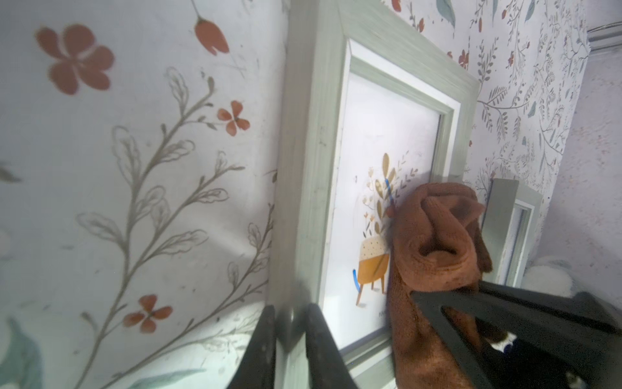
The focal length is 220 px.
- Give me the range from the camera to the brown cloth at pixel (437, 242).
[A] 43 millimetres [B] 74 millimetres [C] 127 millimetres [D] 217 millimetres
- [C]
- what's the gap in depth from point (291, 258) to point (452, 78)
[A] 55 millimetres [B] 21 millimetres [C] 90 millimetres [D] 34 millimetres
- [A]
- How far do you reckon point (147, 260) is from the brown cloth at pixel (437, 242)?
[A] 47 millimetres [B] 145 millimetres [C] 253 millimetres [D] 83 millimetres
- [B]
